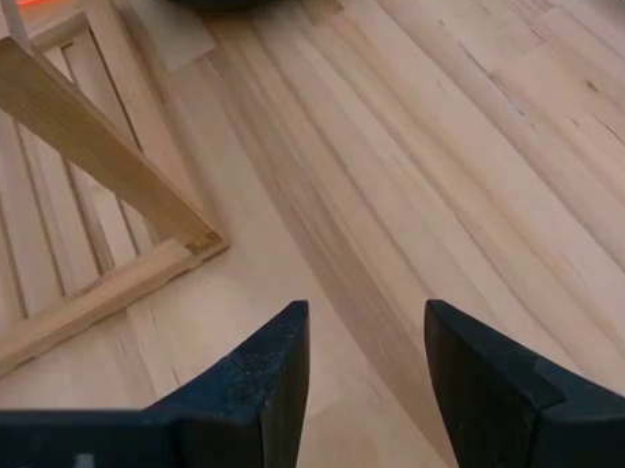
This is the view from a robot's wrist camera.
What's the distance to the spot at pixel (200,283) from the camera position?
Around 27.1 centimetres.
Please compute the straight-line distance between the spot at pixel (200,283) and the spot at pixel (563,391).
Around 23.5 centimetres.
camera to the spot at pixel (349,453) distance pls
Around 22.0 centimetres.
quick check: the spot at pixel (350,136) or the spot at pixel (563,391) closer to cam?
The spot at pixel (563,391).
